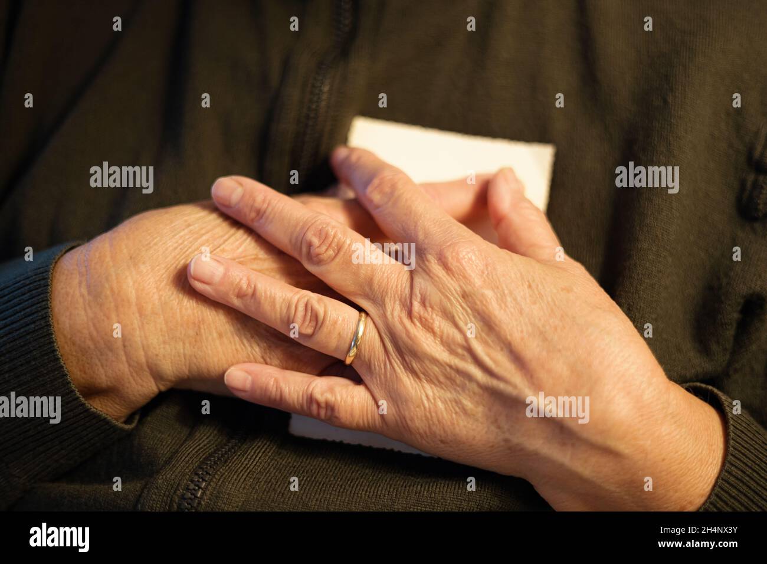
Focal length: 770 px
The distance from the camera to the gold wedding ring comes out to 277 millimetres.
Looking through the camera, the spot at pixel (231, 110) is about 333 millimetres away.
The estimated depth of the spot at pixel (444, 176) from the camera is 334 millimetres.
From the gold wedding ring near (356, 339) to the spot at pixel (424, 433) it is 41 millimetres.
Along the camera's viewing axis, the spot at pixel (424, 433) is 273 millimetres out.
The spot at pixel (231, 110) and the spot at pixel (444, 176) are 96 millimetres apart.
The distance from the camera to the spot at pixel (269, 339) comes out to 291 millimetres.
